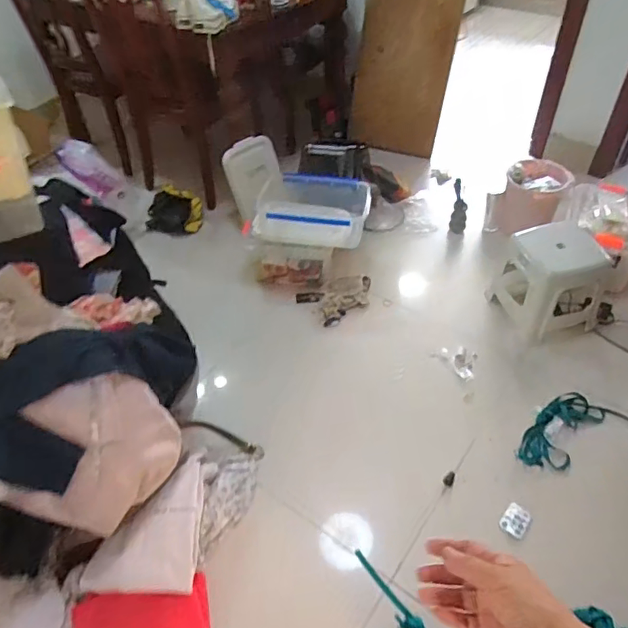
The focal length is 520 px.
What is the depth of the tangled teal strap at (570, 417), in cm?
133.1
